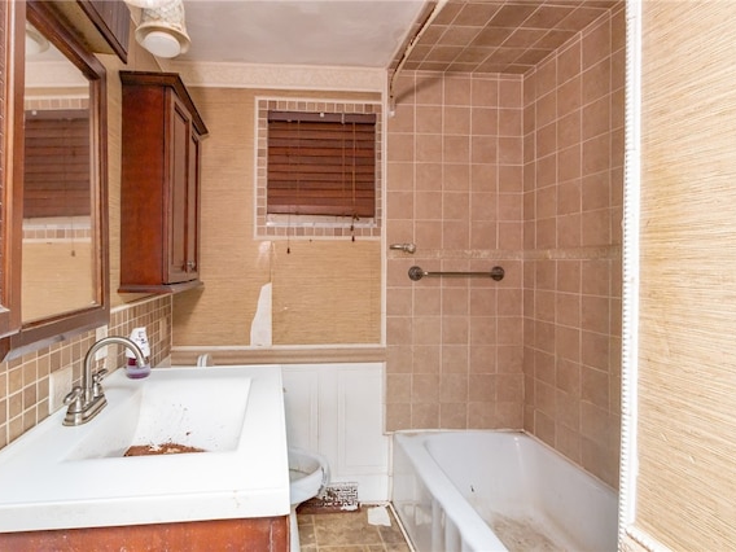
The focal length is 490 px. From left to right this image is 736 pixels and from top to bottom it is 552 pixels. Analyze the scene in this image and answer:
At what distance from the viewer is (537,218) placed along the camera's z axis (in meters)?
2.66

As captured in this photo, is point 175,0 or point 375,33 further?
point 375,33

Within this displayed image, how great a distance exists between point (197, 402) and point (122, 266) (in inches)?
22.8

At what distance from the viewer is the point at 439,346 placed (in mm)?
2779

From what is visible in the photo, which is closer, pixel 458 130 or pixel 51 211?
pixel 51 211

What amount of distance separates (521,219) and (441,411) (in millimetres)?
1204

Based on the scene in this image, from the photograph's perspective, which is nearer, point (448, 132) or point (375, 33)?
point (375, 33)

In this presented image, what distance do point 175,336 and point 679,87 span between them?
2490mm

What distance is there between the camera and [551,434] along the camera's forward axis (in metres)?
2.51

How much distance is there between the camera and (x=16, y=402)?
1.13 meters

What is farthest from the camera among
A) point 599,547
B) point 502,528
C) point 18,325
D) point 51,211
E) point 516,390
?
point 516,390

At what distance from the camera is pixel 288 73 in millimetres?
2694

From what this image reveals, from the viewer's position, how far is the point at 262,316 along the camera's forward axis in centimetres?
270

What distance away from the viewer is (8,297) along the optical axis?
2.71 feet

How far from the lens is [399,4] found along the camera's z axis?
2.03 metres

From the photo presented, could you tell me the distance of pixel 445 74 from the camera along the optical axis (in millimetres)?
2757

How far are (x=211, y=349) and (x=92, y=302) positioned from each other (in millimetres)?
1296

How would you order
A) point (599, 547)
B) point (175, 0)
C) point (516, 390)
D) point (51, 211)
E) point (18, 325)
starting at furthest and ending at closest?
point (516, 390) → point (599, 547) → point (175, 0) → point (51, 211) → point (18, 325)

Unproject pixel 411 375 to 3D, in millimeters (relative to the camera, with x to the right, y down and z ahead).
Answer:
(248, 565, 2769)

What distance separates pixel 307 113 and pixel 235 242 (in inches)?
32.3

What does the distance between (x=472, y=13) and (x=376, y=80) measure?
746 millimetres

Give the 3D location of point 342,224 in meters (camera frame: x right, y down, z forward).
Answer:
(-0.14, -0.29, 2.75)

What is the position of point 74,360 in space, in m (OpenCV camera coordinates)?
(-0.85, 0.24, 1.42)
